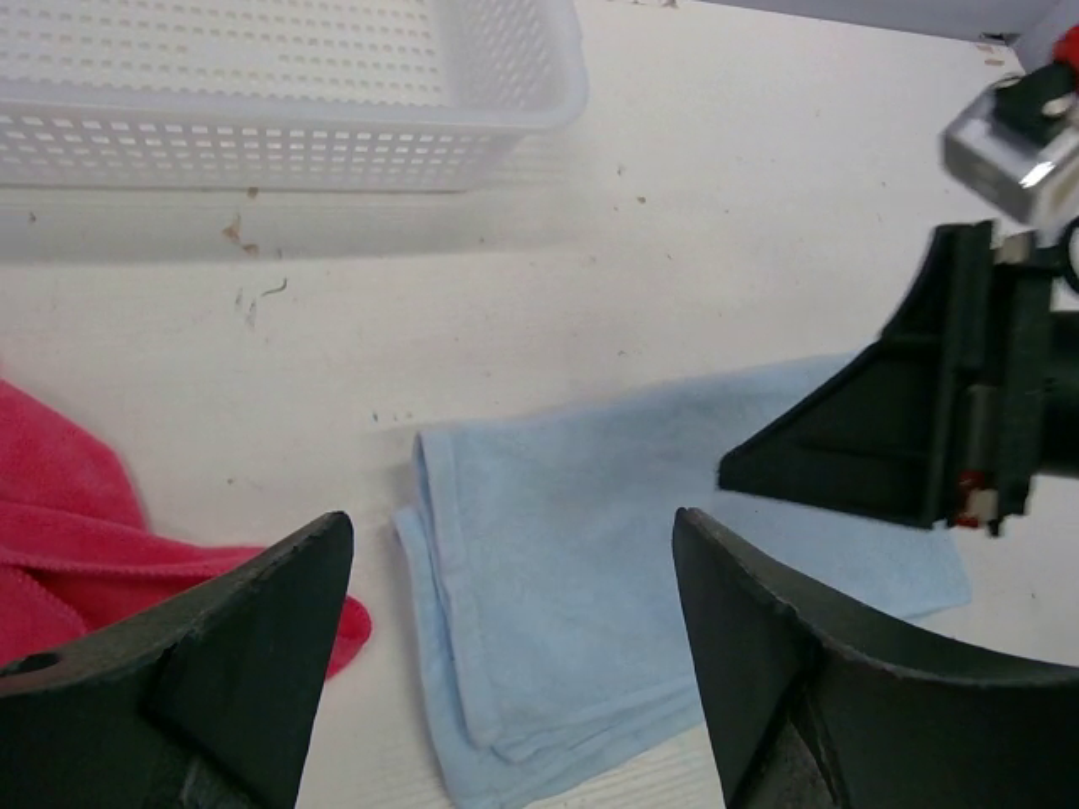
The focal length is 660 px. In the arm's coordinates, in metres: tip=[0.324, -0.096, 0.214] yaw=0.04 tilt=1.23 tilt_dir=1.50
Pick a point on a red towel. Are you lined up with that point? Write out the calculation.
Red towel: at (85, 565)
Going straight down, the gripper lands at: (412, 596)
Offset right in the picture ≈ -0.132 m
Offset up in the picture ≈ 0.005 m
Picture right, in the arm's axes = (cos(yaw), sin(yaw)) = (cos(0.04), sin(0.04)) = (0.999, 0.040)
Picture up, in the arm's axes = (-sin(yaw), cos(yaw)) = (-0.040, 0.999)
Move = offset right × picture right + offset up × picture up = -0.132 × (0.999, 0.040) + 0.005 × (-0.040, 0.999) = (-0.132, 0.000) m
Goal = tip + move = (0.324, -0.096) + (-0.132, 0.000) = (0.192, -0.096) m
Length of the move = √((-0.132)² + 0.000²) = 0.132 m
Lined up (within 0.02 m)? 0.132 ≥ 0.02, so no
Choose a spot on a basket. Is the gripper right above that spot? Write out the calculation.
Basket: at (128, 93)
Going straight down, the gripper lands at: (412, 596)
Offset right in the picture ≈ -0.137 m
Offset up in the picture ≈ 0.182 m
Picture right, in the arm's axes = (cos(yaw), sin(yaw)) = (cos(0.04), sin(0.04)) = (0.999, 0.040)
Picture up, in the arm's axes = (-sin(yaw), cos(yaw)) = (-0.040, 0.999)
Move = offset right × picture right + offset up × picture up = -0.137 × (0.999, 0.040) + 0.182 × (-0.040, 0.999) = (-0.144, 0.176) m
Goal = tip + move = (0.324, -0.096) + (-0.144, 0.176) = (0.180, 0.080) m
Length of the move = √((-0.144)² + 0.176²) = 0.227 m
Lined up (within 0.02 m)? 0.227 ≥ 0.02, so no
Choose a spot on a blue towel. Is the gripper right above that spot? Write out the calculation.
Blue towel: at (557, 666)
Going straight down, the gripper lands at: (412, 596)
Offset right in the picture ≈ 0.076 m
Offset up in the picture ≈ -0.033 m
Picture right, in the arm's axes = (cos(yaw), sin(yaw)) = (cos(0.04), sin(0.04)) = (0.999, 0.040)
Picture up, in the arm's axes = (-sin(yaw), cos(yaw)) = (-0.040, 0.999)
Move = offset right × picture right + offset up × picture up = 0.076 × (0.999, 0.040) + (-0.033) × (-0.040, 0.999) = (0.077, -0.030) m
Goal = tip + move = (0.324, -0.096) + (0.077, -0.030) = (0.401, -0.126) m
Length of the move = √(0.077² + (-0.030)²) = 0.083 m
Lined up (within 0.02 m)? 0.083 ≥ 0.02, so no
